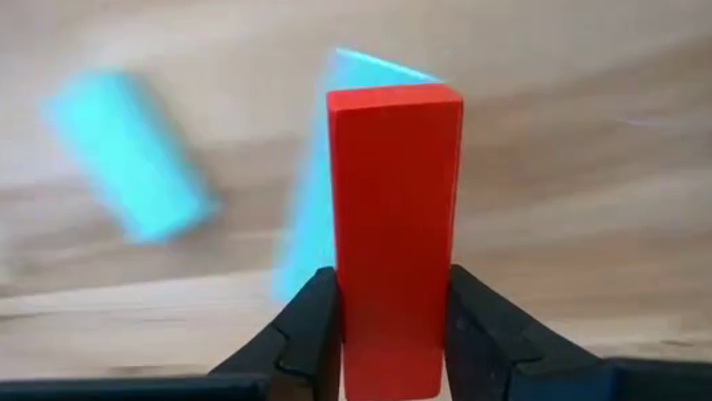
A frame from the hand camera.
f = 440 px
the red block @ 393,237 or the point at 228,16 nearer to camera
A: the red block @ 393,237
B: the point at 228,16
=> A
What's the camera's distance to the point at 248,7?
A: 8.3 cm
B: 16.3 cm
=> B
So how far is the point at 432,117 from the red block @ 393,237?
A: 2.4 cm
B: 4.3 cm
=> A
what is the distance from camera to the point at 202,222 minus the distance to the point at 683,277
A: 2.8 cm
B: 3.9 cm
C: 2.0 cm
=> B
Estimate the camera's range to the point at 411,89.
A: 8.6 cm
B: 4.1 cm
=> A
How do the point at 432,117 and the point at 572,117 compare, which is closer to the camera?
A: the point at 432,117
B: the point at 572,117
=> A
